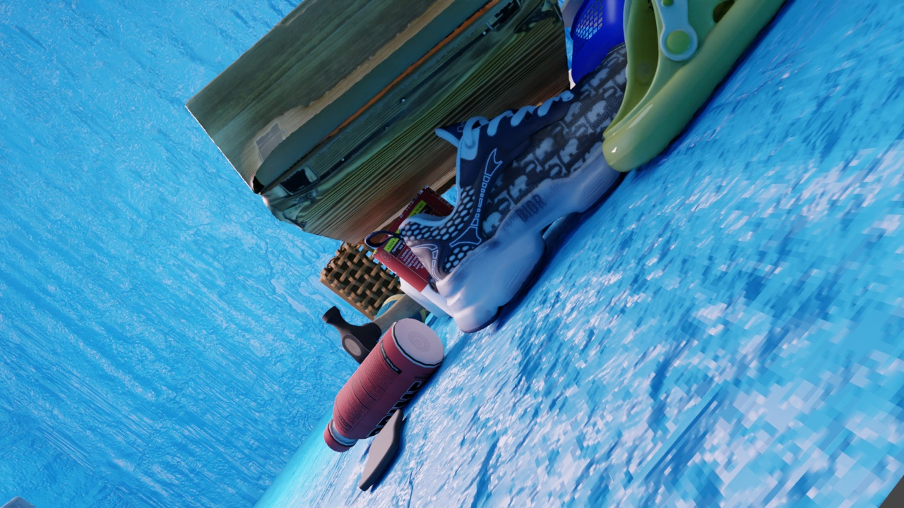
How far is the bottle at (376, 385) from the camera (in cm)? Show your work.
Opposite edges: (431, 329), (328, 446)
Actual size across the view ≈ 16.3 cm
Size in pixels = sqrt((431 - 328)^2 + (446 - 329)^2) = 156 px
Focal length ≈ 650 px
Distance from the camera = focal length * actual size / size in pixels = 650 * 16.3 / 156 = 67.9 cm
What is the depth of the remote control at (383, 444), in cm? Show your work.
Opposite edges: (402, 411), (362, 490)
Actual size across the view ≈ 7.5 cm
Size in pixels = sqrt((402 - 362)^2 + (490 - 411)^2) = 89 px
Distance from the camera = focal length * actual size / size in pixels = 650 * 7.5 / 89 = 54.8 cm
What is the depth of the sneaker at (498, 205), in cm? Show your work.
Opposite edges: (626, 57), (415, 295)
Actual size across the view ≈ 25.1 cm
Size in pixels = sqrt((626 - 415)^2 + (295 - 57)^2) = 318 px
Distance from the camera = focal length * actual size / size in pixels = 650 * 25.1 / 318 = 51.3 cm
